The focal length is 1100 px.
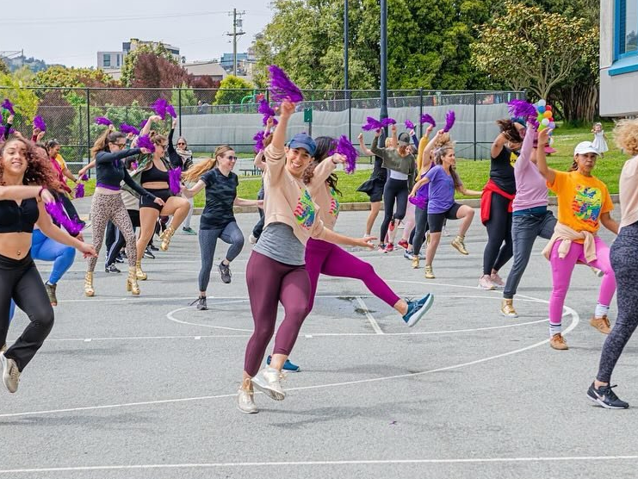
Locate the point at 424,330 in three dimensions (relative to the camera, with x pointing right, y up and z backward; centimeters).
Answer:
(97, -84, -1031)

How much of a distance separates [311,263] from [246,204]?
10.3 feet

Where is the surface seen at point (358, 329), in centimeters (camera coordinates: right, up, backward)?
(37, -84, -1038)

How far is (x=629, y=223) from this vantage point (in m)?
7.30

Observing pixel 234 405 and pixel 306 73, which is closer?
pixel 234 405

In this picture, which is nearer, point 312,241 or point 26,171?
point 26,171

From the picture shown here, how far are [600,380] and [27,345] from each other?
3.72m

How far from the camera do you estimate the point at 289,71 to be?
66.1 metres

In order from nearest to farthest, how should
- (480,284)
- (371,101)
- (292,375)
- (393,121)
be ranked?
1. (292,375)
2. (480,284)
3. (393,121)
4. (371,101)

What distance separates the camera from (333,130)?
44331mm

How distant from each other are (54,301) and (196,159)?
30.6m

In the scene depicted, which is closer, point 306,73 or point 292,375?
point 292,375

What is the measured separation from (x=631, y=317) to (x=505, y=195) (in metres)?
4.78

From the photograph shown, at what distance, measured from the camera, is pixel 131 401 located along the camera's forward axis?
24.5ft

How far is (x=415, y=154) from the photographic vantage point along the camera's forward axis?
1781 centimetres

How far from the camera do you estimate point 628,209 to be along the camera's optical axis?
23.9 feet

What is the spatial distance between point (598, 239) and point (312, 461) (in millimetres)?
4675

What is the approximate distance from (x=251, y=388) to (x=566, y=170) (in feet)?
91.6

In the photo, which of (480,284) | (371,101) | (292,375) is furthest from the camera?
(371,101)

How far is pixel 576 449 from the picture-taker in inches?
247

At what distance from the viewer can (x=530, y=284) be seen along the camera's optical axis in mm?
13379

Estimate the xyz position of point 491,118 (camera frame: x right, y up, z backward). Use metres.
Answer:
(6.56, 4.62, -42.54)

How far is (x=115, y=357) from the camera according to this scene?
9.11 m
